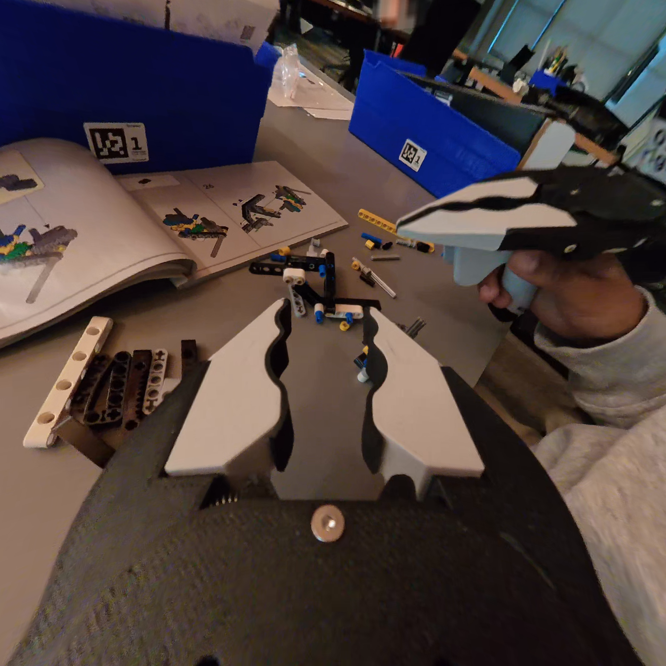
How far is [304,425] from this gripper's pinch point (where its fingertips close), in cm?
7.5

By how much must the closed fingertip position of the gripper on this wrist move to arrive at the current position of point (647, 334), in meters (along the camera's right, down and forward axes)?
(0.232, 0.016, 0.054)

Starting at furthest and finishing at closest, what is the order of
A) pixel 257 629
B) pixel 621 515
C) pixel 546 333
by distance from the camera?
pixel 546 333 > pixel 621 515 > pixel 257 629

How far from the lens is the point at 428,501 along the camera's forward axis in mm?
67

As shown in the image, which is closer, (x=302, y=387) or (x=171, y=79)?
(x=302, y=387)

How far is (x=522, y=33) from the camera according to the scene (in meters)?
4.608

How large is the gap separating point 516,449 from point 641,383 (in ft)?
0.840

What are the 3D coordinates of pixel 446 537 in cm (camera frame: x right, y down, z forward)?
(2.0, 3.6, 4.9)

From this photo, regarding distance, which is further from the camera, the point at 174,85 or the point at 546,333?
the point at 546,333

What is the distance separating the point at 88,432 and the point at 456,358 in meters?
0.255

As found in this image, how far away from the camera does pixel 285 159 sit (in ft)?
1.169

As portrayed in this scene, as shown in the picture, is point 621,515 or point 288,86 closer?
point 621,515

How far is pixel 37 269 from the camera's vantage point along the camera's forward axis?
0.152 meters

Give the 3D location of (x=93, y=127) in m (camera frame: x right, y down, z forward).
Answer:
(-0.169, -0.146, 0.198)

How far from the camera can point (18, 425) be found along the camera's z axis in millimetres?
126

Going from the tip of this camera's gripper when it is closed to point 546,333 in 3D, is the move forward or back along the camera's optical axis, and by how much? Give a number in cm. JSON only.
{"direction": "forward", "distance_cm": 10.5}

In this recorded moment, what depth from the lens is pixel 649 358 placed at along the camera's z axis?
0.213 m

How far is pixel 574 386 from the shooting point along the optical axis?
0.875ft

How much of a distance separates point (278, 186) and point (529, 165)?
360 millimetres

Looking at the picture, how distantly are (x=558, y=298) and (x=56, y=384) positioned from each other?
31.4 centimetres

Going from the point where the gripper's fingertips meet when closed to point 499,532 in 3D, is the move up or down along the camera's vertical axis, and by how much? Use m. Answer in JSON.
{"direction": "down", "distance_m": 0.052}

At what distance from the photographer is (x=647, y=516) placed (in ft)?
0.442

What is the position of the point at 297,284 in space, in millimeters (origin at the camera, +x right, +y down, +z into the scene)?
(-28, -37, 214)

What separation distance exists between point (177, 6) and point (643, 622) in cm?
39.7

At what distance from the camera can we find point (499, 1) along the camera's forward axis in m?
4.473

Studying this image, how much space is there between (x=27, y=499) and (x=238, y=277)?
0.529ft

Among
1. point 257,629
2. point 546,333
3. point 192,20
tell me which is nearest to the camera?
point 257,629
